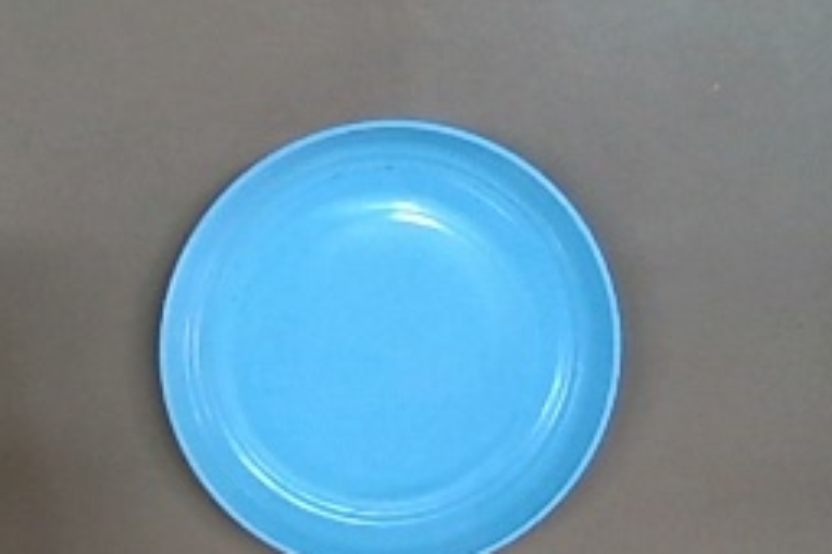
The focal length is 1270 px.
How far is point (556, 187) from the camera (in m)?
0.54
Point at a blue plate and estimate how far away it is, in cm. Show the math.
Pixel: (389, 327)
Edges: (161, 348), (618, 348)
Size in pixels = 618 - 161 = 457 px
True size ≈ 19.8 cm
Distance = focal length * true size / size in pixels = 1270 * 19.8 / 457 = 55.0 cm
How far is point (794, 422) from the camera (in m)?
0.57
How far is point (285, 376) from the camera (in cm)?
56.1
